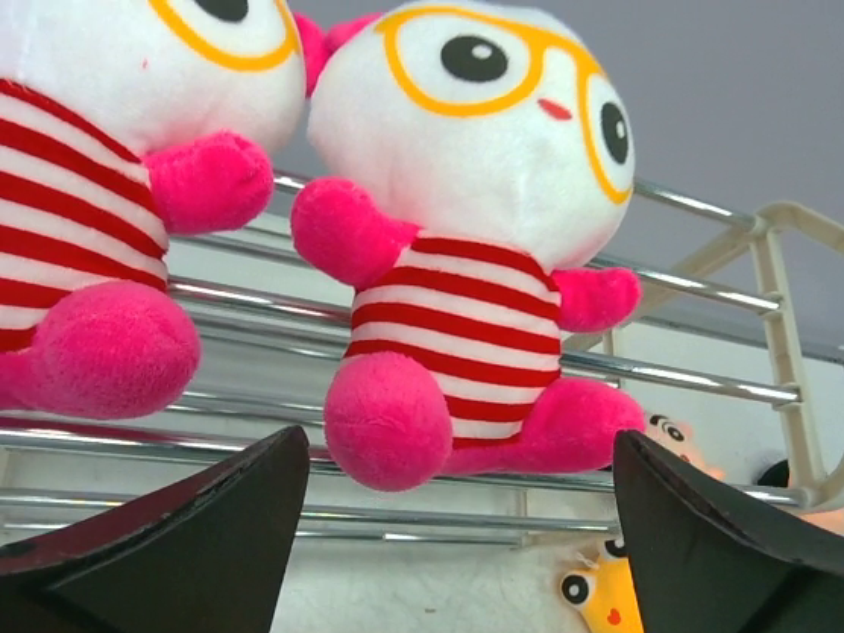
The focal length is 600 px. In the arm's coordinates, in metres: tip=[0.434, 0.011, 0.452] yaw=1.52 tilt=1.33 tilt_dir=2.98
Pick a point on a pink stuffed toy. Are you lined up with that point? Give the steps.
Pink stuffed toy: pixel (471, 129)
Where the gripper would land, going straight down: (434, 459)
Offset right in the image ≈ -0.001 m
Offset up in the image ≈ 0.102 m
Image right, in the arm's axes = (cos(yaw), sin(yaw)) = (cos(1.52), sin(1.52)) = (0.051, 0.999)
Image up, in the arm's axes = (-sin(yaw), cos(yaw)) = (-0.999, 0.051)
Move = offset right * image right + offset up * image up = -0.001 * (0.051, 0.999) + 0.102 * (-0.999, 0.051) = (-0.102, 0.004) m
Target = tip + move = (0.434, 0.011) + (-0.102, 0.004) = (0.332, 0.015) m
Length of the move = sqrt((-0.102)^2 + 0.004^2) = 0.102 m
Lined up (within 0.02 m)? 0.102 >= 0.02, so no
